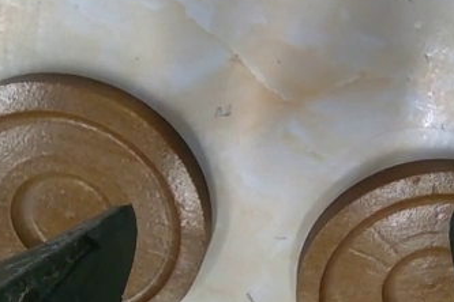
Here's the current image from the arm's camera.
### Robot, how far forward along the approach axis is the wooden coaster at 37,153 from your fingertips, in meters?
That'd be 0.038 meters.

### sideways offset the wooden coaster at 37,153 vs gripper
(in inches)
Maybe 3.6 inches to the left.

